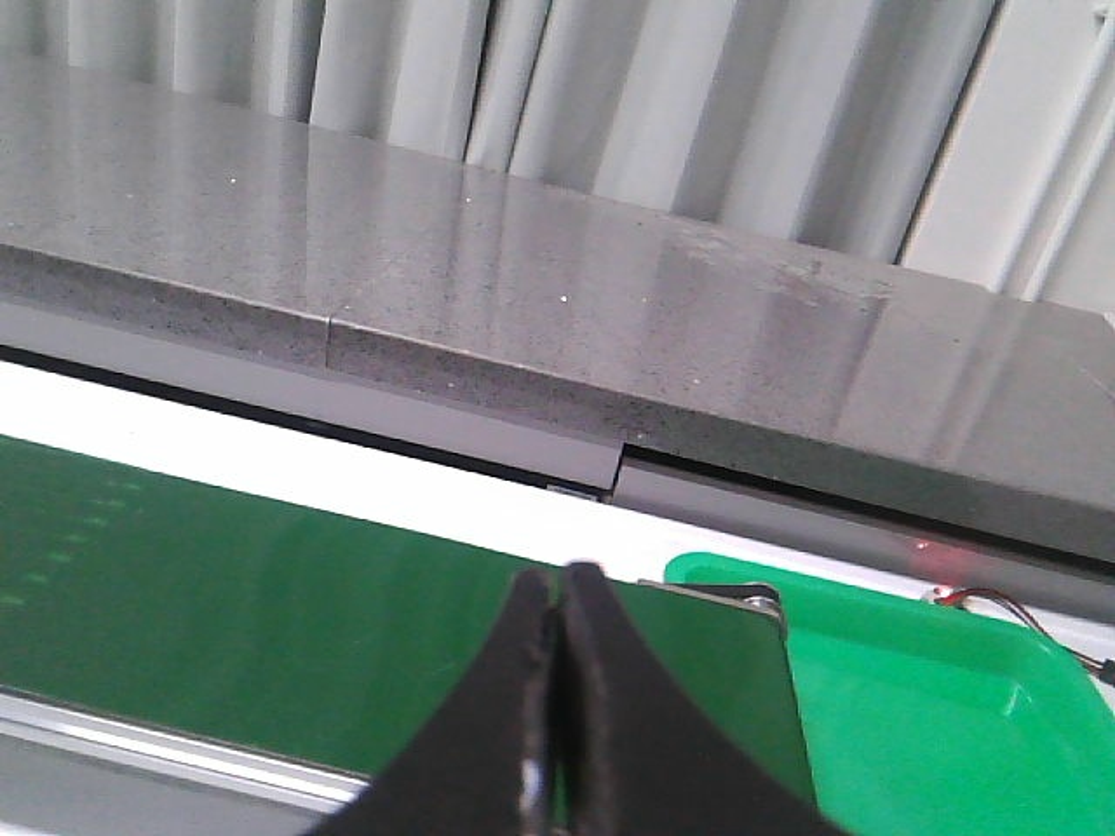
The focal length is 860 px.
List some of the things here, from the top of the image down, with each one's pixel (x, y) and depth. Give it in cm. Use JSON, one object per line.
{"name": "dark green board", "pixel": [202, 610], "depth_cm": 36.5}
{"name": "green plastic tray", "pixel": [919, 718], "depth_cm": 50.4}

